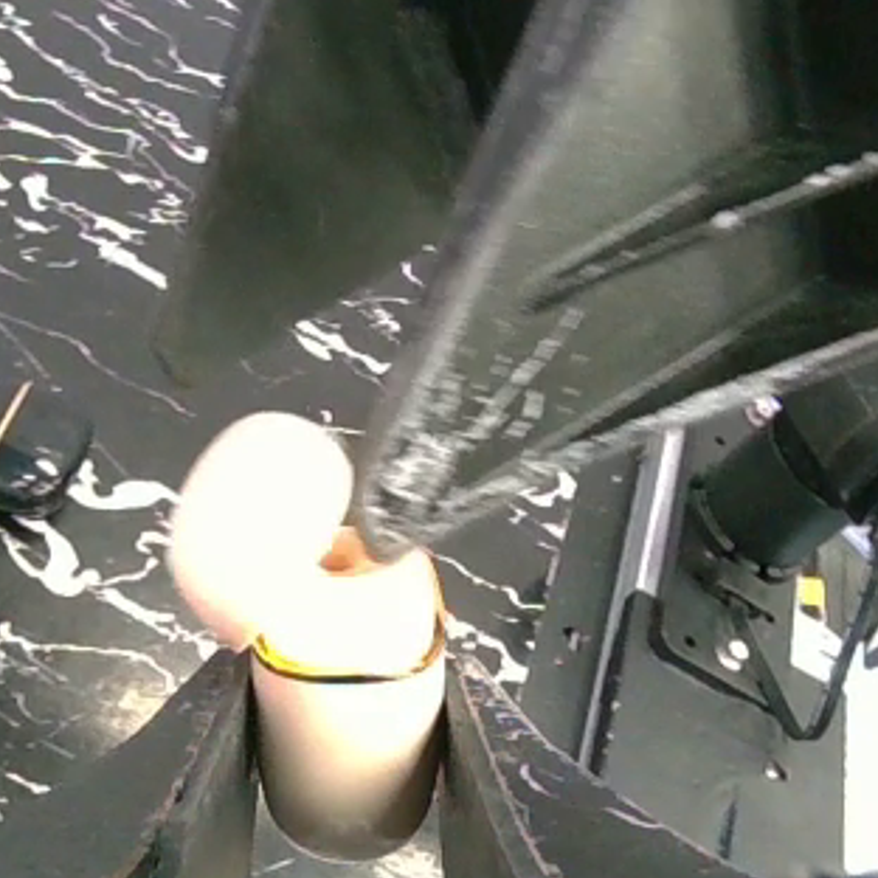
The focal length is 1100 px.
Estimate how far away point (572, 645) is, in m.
0.486
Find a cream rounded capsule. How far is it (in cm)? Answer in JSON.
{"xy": [282, 581], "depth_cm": 12.1}
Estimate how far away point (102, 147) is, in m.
0.524
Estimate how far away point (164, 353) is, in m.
0.202
